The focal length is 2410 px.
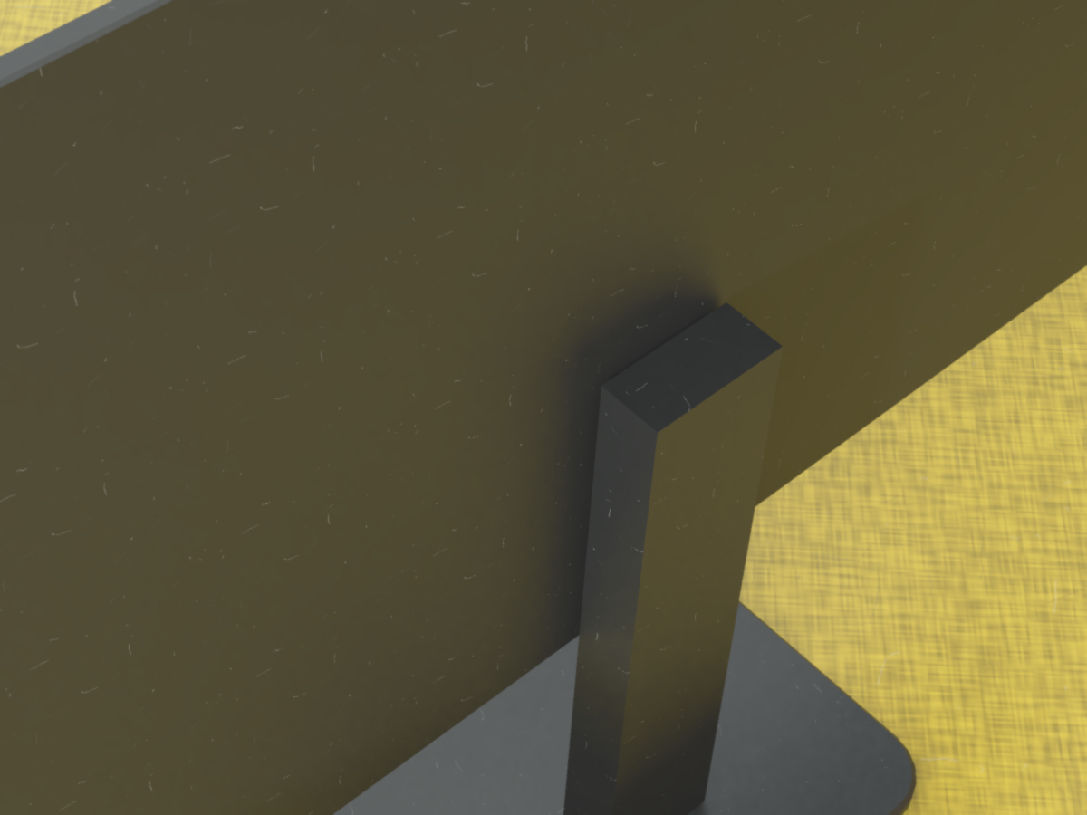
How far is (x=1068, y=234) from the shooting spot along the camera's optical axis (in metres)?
0.946

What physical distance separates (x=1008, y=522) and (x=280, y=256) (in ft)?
1.846

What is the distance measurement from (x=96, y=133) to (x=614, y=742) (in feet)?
1.349

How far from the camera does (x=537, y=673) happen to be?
3.284ft

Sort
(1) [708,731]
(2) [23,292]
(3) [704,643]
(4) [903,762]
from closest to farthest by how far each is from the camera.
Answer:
(2) [23,292], (3) [704,643], (1) [708,731], (4) [903,762]

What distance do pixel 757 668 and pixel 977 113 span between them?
0.285 meters

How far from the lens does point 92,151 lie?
0.521m

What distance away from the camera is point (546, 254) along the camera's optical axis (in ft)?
2.228

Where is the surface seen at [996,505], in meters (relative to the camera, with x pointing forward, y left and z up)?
(1.083, -0.203, -0.044)

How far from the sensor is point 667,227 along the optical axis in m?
0.718

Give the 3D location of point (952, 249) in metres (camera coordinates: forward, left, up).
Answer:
(0.876, -0.148, 0.057)

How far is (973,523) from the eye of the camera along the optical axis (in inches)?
42.33

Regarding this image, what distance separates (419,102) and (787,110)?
0.170 metres

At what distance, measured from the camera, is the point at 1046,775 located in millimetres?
990

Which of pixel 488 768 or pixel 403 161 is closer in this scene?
pixel 403 161

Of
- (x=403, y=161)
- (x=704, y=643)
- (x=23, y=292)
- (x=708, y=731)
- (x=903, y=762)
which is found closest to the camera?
(x=23, y=292)

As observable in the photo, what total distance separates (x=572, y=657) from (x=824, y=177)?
12.05 inches

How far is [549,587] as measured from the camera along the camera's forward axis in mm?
810

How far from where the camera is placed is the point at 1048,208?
3.006 feet

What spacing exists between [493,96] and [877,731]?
0.456 metres

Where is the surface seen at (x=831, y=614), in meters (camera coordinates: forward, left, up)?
(1.039, -0.124, -0.089)

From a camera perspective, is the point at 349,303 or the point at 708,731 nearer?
the point at 349,303
